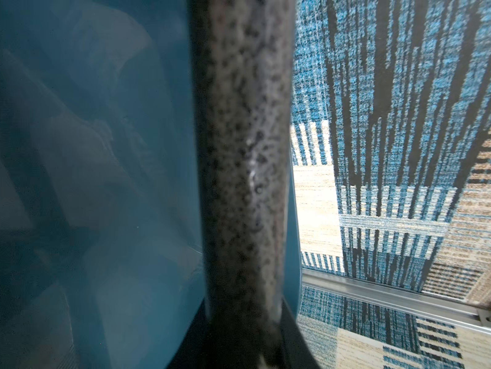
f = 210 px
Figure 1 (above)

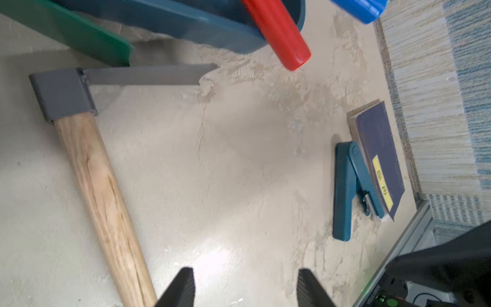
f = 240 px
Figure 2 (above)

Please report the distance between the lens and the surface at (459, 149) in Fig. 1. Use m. ~0.219 m
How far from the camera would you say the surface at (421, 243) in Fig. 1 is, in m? ~0.339 m
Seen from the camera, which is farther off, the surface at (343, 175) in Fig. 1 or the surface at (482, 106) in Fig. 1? the surface at (343, 175) in Fig. 1
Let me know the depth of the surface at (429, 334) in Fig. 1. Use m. ~0.412 m
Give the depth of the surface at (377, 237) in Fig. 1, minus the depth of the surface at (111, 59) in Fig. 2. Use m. 0.174 m
